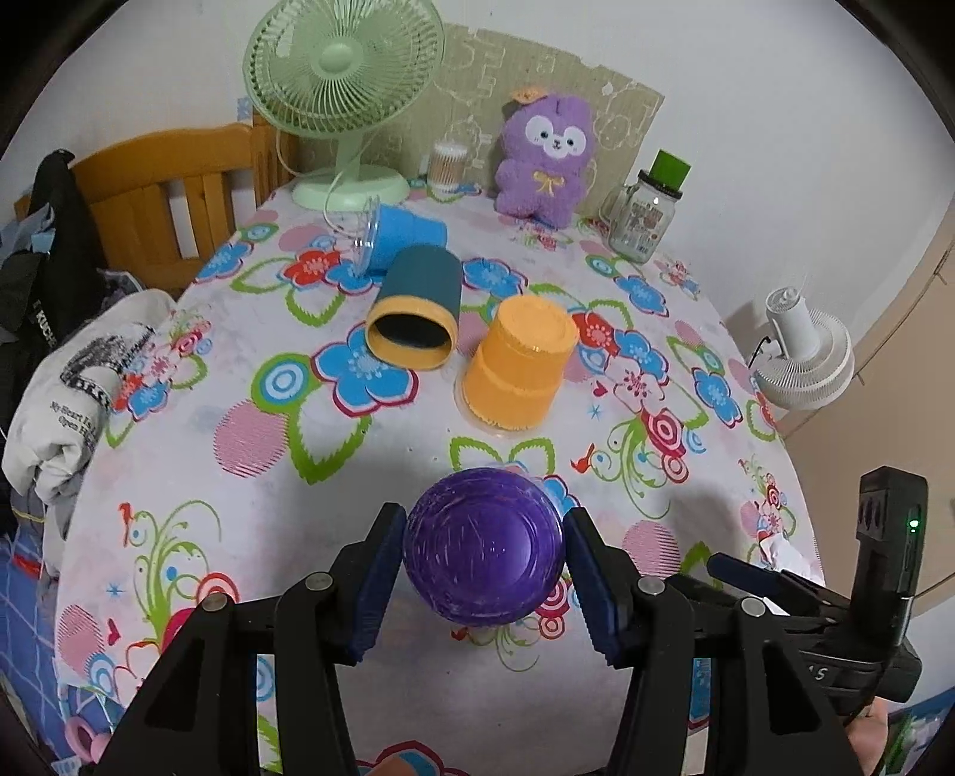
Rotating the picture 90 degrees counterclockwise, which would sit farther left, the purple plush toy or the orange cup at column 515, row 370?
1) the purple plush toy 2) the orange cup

1)

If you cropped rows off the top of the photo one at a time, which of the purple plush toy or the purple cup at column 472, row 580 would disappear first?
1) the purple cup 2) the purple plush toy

2)

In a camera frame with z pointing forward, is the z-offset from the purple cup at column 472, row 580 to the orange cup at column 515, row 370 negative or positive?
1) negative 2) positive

2)

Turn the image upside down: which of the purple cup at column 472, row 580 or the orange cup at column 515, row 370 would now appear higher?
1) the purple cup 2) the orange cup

1)

